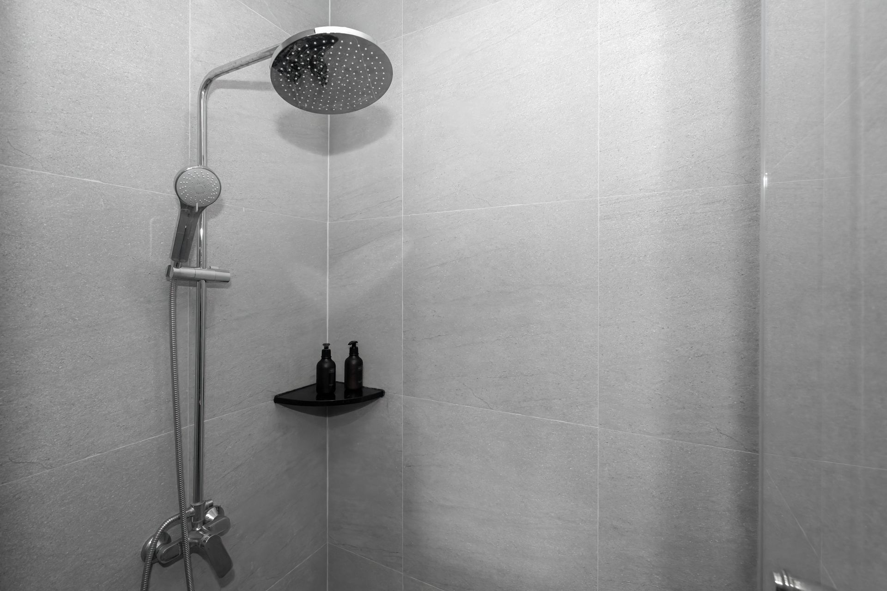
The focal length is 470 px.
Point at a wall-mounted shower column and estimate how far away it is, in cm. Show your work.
Pixel: (201, 286)
Edges: (194, 524), (222, 66)
Apparent size = sqrt((222 - 194)^2 + (524 - 66)^2) = 459 px
True size: about 110.5 cm
Distance = focal length * true size / apparent size = 470 * 110.5 / 459 = 113.1 cm
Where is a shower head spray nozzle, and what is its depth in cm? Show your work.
Pixel: (330, 70)
Edges: (271, 68), (391, 72)
Apparent size = sqrt((391 - 271)^2 + (72 - 68)^2) = 120 px
True size: about 26.5 cm
Distance = focal length * true size / apparent size = 470 * 26.5 / 120 = 103.8 cm
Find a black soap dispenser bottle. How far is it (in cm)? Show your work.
Pixel: (354, 371)
Edges: (353, 340), (354, 395)
Apparent size = sqrt((354 - 353)^2 + (395 - 340)^2) = 55 px
True size: about 16.8 cm
Distance = focal length * true size / apparent size = 470 * 16.8 / 55 = 143.6 cm
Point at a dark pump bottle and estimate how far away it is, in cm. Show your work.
Pixel: (325, 372)
Edges: (325, 394), (326, 343)
Apparent size = sqrt((326 - 325)^2 + (394 - 343)^2) = 51 px
True size: about 15.7 cm
Distance = focal length * true size / apparent size = 470 * 15.7 / 51 = 144.7 cm
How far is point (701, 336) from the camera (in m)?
1.07
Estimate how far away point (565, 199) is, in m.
1.21
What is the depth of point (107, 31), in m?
1.02
